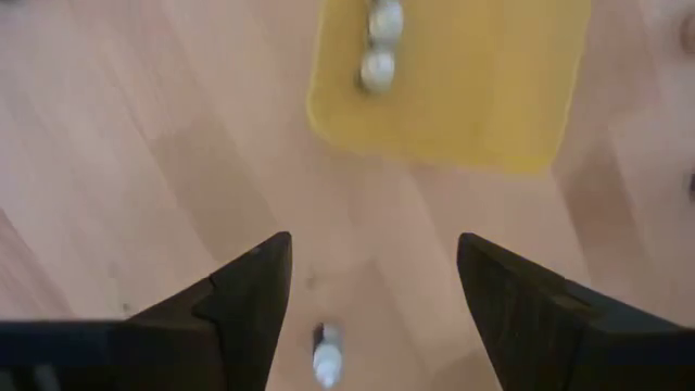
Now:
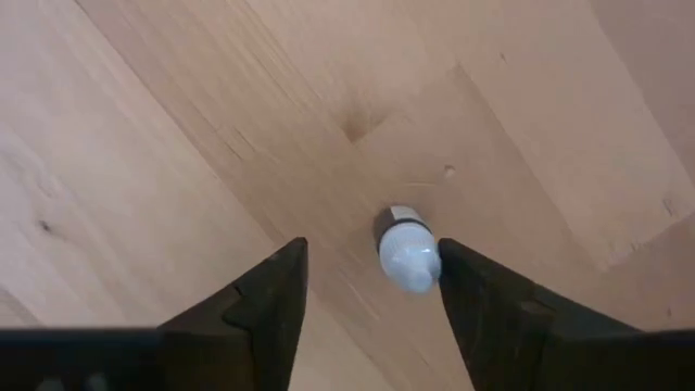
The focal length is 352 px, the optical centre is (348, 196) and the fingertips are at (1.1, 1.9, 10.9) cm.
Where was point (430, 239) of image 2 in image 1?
[338, 357]
